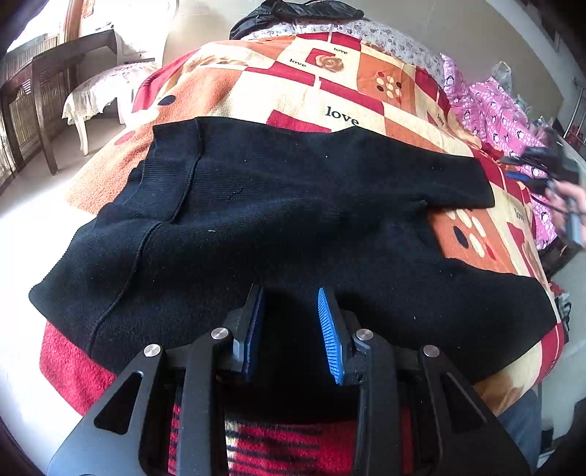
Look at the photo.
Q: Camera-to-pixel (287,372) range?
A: About 10 cm
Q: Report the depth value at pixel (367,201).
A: About 18 cm
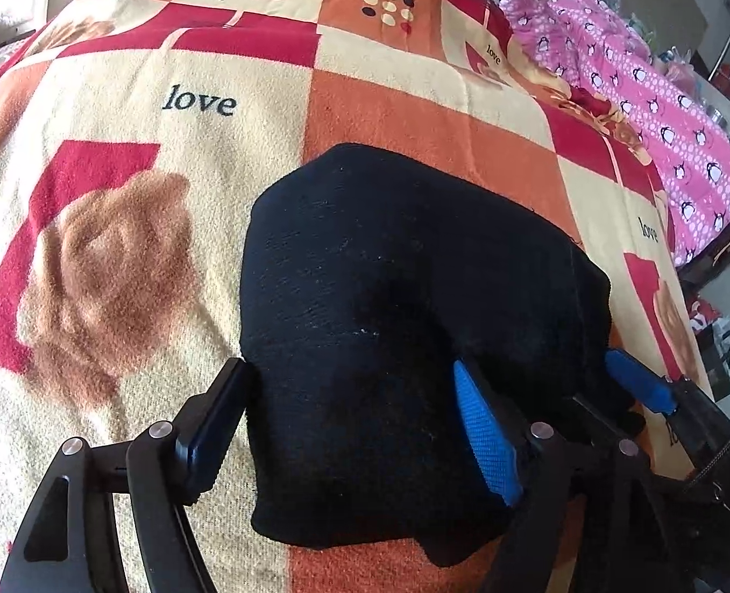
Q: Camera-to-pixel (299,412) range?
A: About 9 cm
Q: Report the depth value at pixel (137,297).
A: About 12 cm
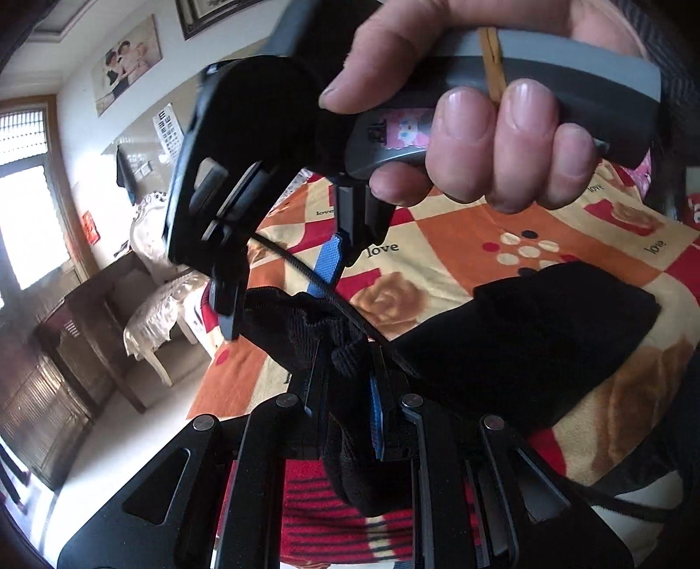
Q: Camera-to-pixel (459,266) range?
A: About 37 cm
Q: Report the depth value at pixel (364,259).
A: About 46 cm
